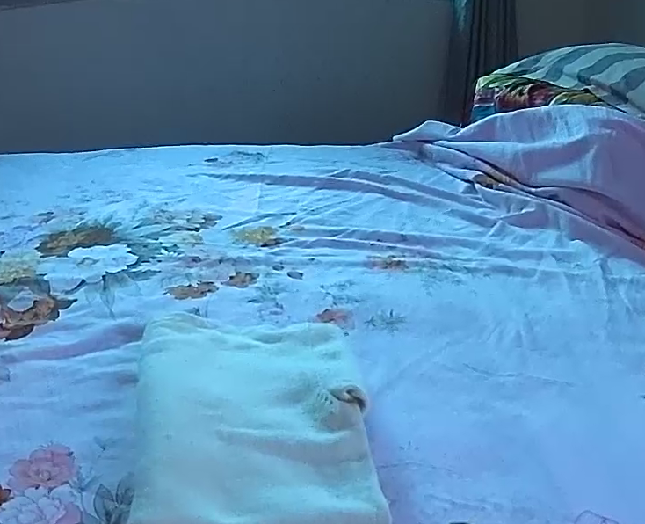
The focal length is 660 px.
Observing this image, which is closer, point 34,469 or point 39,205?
point 34,469

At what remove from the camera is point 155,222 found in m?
0.990

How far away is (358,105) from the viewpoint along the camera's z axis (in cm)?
220.8

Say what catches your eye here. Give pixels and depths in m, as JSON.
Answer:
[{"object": "rumpled pink cover", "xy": [596, 164], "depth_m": 1.028}, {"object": "cream garment", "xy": [257, 437], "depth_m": 0.483}, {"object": "pink floral bedsheet", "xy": [552, 349], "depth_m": 0.695}]

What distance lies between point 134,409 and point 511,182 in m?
0.853

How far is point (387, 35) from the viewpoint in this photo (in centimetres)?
214.7

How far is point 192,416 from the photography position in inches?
19.39

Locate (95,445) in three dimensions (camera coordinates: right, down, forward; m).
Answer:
(-0.187, 0.149, 0.501)

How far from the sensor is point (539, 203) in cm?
108.3

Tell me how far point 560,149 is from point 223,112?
1328 millimetres

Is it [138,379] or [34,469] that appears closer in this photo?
[34,469]

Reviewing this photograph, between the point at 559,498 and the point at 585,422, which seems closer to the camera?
the point at 559,498

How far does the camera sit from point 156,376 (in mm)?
538

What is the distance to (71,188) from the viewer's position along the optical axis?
120.7 cm

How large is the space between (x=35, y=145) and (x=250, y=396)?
1.891 metres

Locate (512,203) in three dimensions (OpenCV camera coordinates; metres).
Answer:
(0.333, -0.109, 1.114)

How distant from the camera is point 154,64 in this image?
2.075 meters

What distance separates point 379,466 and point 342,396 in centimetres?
6.4
